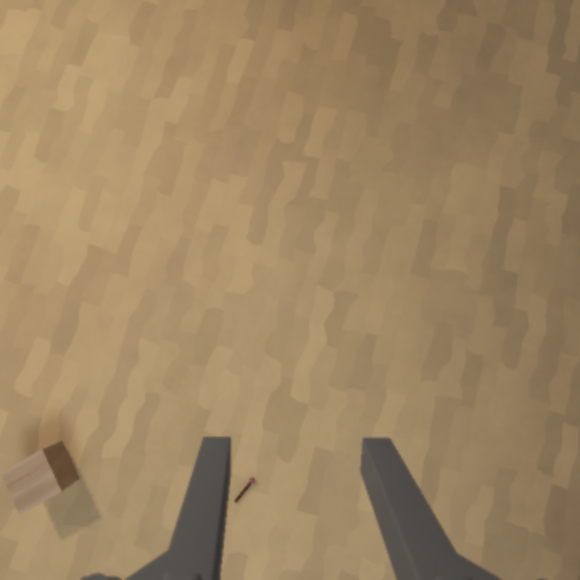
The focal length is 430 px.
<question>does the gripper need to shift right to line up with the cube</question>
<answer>Nope.</answer>
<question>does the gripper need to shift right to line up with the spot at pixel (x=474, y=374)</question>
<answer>Yep.</answer>
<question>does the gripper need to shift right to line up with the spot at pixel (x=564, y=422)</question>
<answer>Yep.</answer>
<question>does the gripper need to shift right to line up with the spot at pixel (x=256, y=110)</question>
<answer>Nope.</answer>
